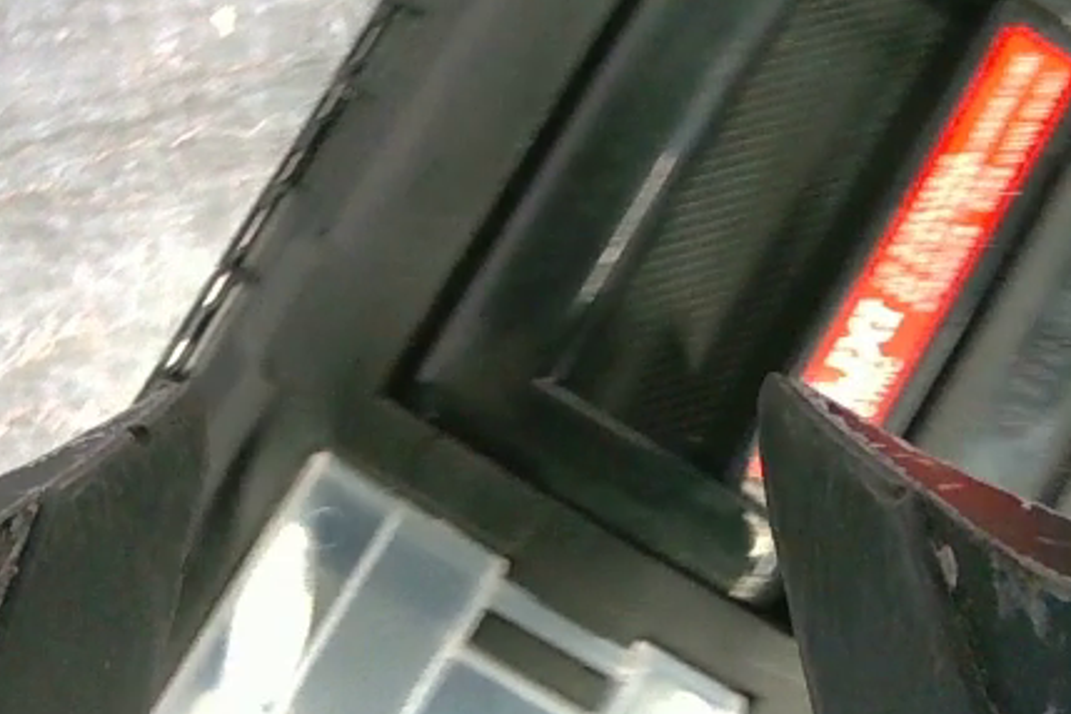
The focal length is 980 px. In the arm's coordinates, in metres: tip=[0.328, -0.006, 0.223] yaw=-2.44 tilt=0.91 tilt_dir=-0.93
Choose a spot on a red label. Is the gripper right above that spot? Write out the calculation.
Red label: pixel (897, 303)
Spot straight below the gripper: (478, 406)
Error right in the image ≈ 0.069 m
Error up in the image ≈ 0.016 m
Image right, in the arm's axes = (cos(yaw), sin(yaw)) = (cos(-2.44), sin(-2.44)) = (-0.764, -0.645)
Image up, in the arm's axes = (-sin(yaw), cos(yaw)) = (0.645, -0.764)
Move = error right * image right + error up * image up = 0.069 * (-0.764, -0.645) + 0.016 * (0.645, -0.764) = (-0.042, -0.057) m
New position = tip + move = (0.328, -0.006) + (-0.042, -0.057) = (0.286, -0.063) m
Distance to move = sqrt((-0.042)^2 + (-0.057)^2) = 0.071 m
Lined up (within 0.02 m)? 0.071 >= 0.02, so no
